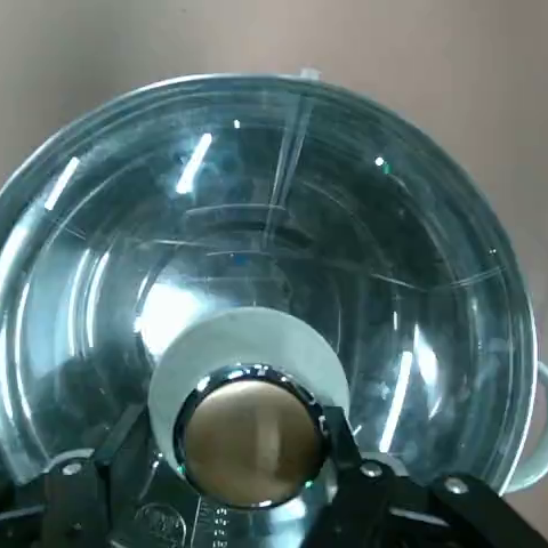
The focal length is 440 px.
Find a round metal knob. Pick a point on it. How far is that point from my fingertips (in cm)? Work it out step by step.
Where the fingertips would meet: pixel (237, 424), depth ≈ 15.6 cm
Round metal knob: pixel (252, 448), depth ≈ 13.0 cm
Forward = object depth - fingertip depth = 13.0 - 15.6 = -2.6 cm
Right of the fingertips ≈ 0.6 cm
Down from the fingertips ≈ -0.1 cm
Total distance = √(forward² + right² + down²) = √((-2.6)² + 0.6² + (-0.1)²) = 2.7 cm
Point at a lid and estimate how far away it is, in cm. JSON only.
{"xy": [202, 196], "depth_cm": 22.4}
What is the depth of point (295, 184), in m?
0.22
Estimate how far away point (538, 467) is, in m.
0.20
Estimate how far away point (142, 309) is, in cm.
24.6
